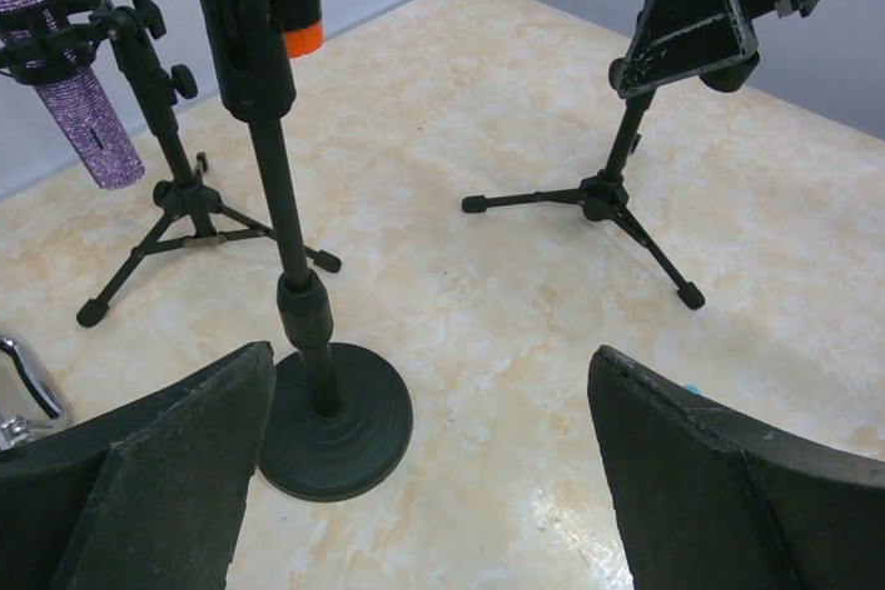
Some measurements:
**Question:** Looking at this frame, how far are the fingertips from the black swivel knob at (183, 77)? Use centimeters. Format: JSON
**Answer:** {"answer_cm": 29.7}

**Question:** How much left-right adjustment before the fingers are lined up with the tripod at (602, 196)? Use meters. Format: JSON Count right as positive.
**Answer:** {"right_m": 0.151}

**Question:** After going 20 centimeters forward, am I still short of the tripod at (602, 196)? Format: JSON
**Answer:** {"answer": true}

